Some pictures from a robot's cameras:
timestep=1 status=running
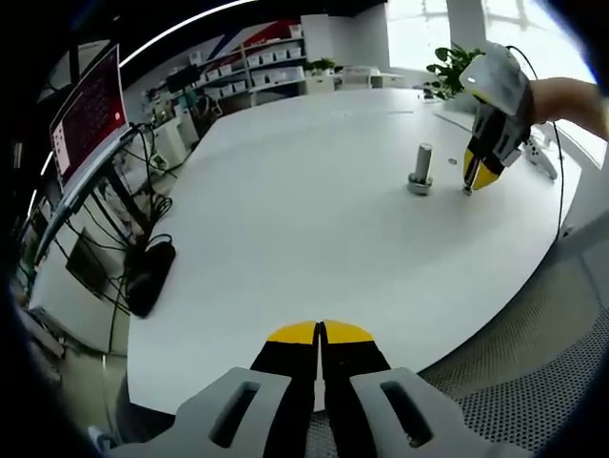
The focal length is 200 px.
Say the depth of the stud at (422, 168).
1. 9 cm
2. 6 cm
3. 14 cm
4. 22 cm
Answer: 4
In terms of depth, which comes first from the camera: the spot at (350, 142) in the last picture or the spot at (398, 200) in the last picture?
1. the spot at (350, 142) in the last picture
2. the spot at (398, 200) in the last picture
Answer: 2
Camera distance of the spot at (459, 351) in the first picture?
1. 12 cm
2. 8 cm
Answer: 1
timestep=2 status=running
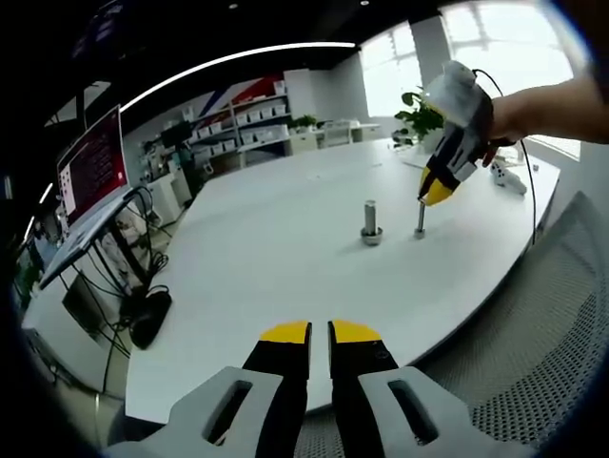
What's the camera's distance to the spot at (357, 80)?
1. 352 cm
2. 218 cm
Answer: 1
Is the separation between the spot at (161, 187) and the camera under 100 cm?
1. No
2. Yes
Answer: 1
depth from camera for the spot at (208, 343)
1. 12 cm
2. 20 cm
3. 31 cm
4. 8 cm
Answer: 2
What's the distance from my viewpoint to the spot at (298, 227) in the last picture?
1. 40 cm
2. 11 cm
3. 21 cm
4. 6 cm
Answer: 1
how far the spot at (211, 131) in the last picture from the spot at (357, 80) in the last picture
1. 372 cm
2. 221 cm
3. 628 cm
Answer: 1
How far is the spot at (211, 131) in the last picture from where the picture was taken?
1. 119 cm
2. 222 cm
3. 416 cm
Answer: 3
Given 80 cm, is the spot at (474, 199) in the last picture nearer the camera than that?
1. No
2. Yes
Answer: 2
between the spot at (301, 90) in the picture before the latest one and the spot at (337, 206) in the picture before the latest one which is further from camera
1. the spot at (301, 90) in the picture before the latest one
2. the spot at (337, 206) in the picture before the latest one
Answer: 1
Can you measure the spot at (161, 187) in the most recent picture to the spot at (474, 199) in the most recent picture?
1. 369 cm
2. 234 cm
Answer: 1
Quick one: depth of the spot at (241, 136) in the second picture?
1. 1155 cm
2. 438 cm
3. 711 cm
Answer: 2
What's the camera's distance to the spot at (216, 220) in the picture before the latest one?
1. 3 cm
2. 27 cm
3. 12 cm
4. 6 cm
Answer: 2
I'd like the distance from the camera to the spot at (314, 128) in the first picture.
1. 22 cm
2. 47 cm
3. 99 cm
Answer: 2
